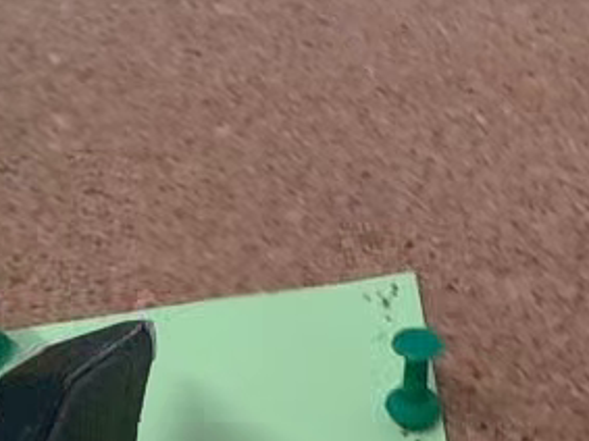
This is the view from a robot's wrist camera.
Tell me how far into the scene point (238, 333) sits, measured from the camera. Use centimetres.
13
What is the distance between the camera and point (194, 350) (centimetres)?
13
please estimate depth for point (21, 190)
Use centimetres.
16
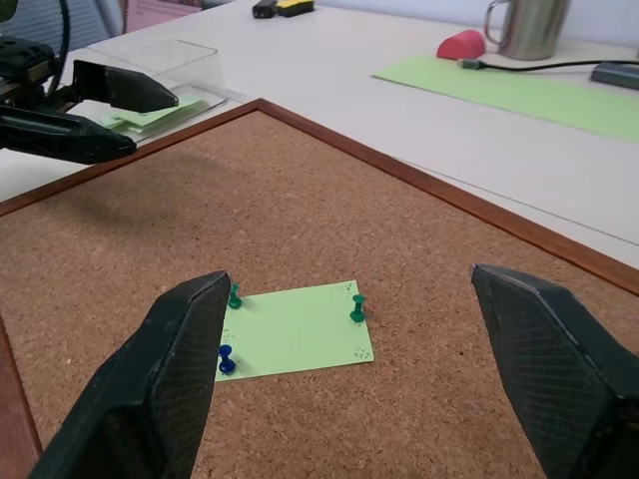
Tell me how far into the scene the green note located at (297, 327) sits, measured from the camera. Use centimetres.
20
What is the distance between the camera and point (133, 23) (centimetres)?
108
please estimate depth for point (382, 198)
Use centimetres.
28
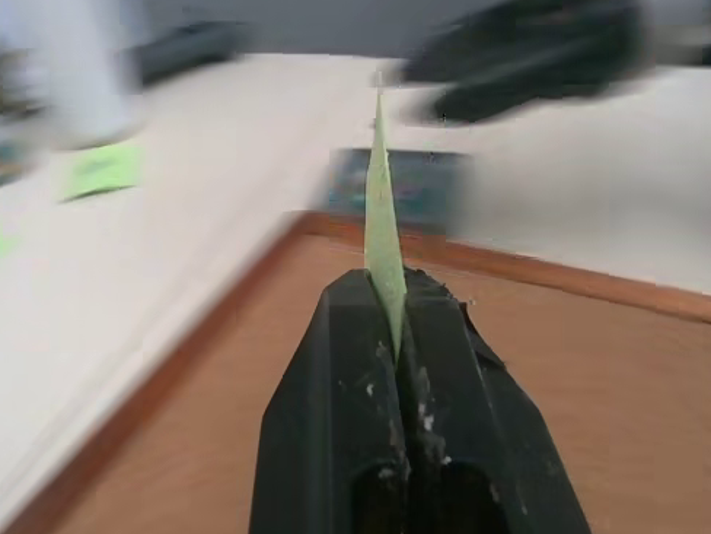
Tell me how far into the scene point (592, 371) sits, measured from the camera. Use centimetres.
25
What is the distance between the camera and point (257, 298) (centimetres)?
30
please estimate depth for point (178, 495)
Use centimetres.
22
